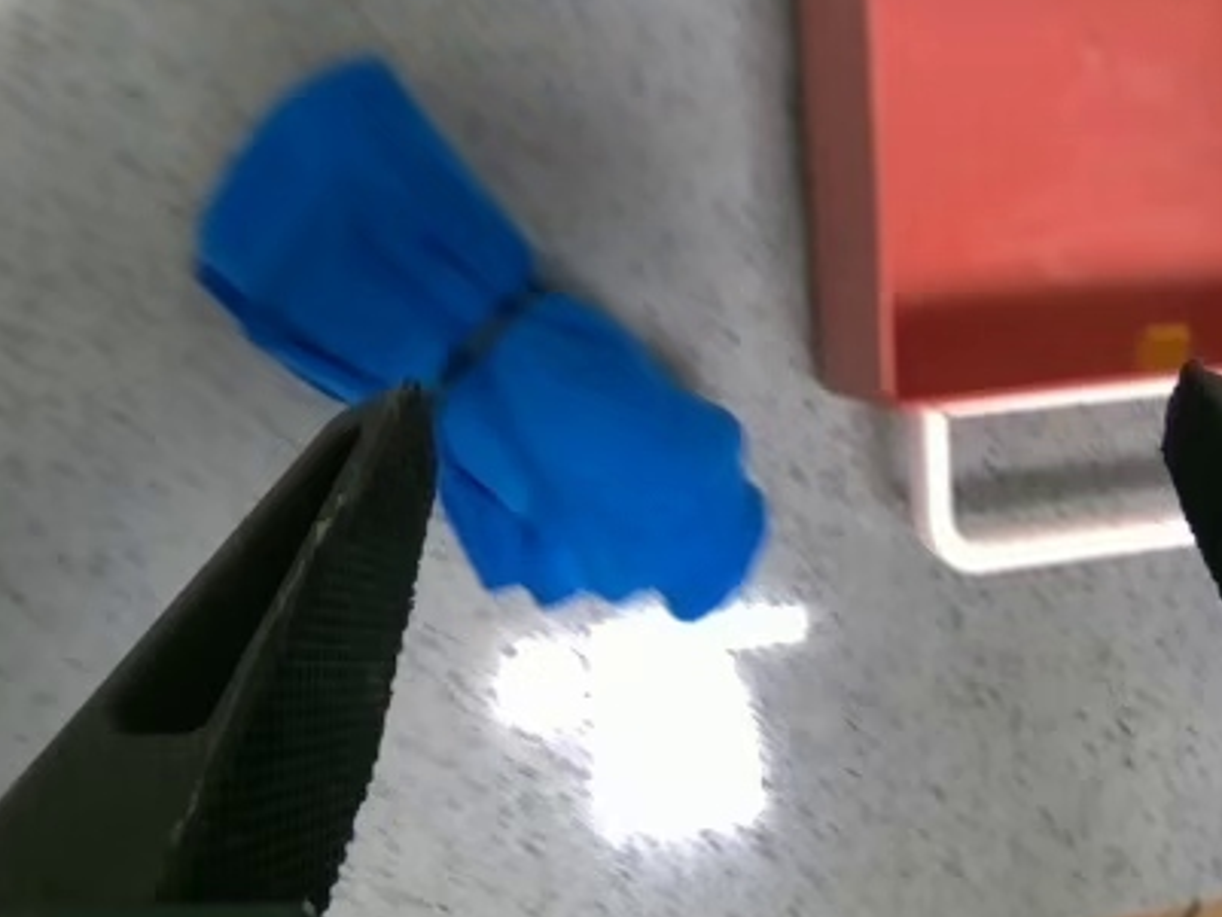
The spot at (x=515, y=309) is 3.9 centimeters above the counter.
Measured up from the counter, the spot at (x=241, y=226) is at 3.9 centimeters.
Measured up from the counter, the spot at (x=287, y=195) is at 4.4 centimeters.
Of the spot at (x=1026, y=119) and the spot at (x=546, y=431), the spot at (x=546, y=431) is higher.
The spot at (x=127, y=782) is 22.5 centimeters above the counter.
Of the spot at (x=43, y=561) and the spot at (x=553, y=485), the spot at (x=553, y=485) is higher.
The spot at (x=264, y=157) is 4.3 centimeters above the counter.
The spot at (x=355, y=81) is 3.6 centimeters above the counter.
